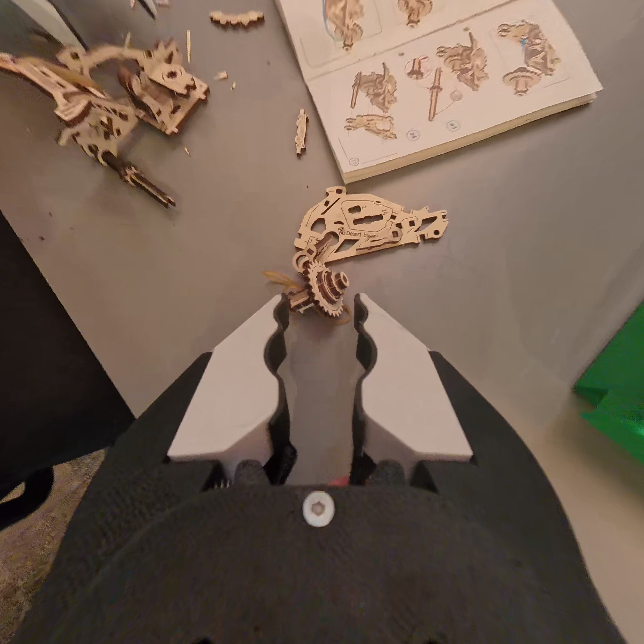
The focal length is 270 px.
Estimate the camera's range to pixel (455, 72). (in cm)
roughly 17.3 centimetres
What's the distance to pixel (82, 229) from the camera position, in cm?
roughly 19.3 centimetres
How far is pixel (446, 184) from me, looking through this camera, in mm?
roughly 173 millimetres
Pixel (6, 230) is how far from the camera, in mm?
roughly 200 millimetres
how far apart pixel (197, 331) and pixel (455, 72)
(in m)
roughly 0.235 metres
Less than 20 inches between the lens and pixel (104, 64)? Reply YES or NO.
YES
